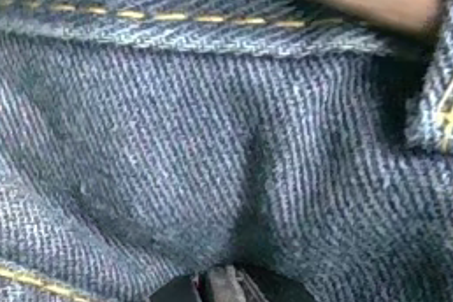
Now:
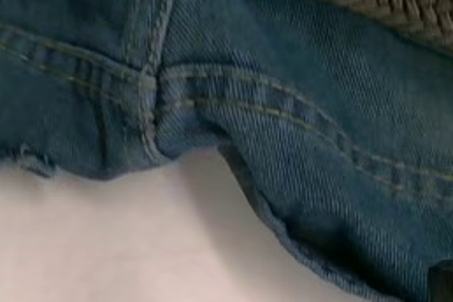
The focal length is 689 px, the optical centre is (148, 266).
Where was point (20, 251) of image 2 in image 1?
out of view
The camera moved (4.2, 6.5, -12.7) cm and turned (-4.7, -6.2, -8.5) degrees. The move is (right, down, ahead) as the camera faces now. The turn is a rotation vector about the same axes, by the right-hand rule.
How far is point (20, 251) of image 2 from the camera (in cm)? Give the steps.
Same point in image 1: out of view, so can't triangulate
Depth ≈ 21.0 cm
